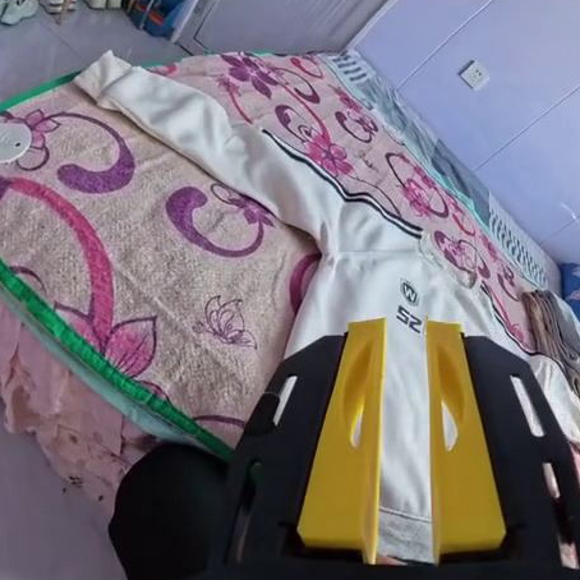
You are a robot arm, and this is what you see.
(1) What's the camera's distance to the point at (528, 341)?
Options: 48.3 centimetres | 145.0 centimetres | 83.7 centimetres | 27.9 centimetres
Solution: 83.7 centimetres
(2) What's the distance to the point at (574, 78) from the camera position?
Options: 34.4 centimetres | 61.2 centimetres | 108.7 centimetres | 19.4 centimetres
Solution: 108.7 centimetres
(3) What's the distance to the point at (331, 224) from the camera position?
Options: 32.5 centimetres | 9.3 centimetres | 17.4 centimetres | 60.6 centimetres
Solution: 60.6 centimetres
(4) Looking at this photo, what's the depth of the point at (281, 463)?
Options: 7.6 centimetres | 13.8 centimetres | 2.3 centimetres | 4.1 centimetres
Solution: 7.6 centimetres
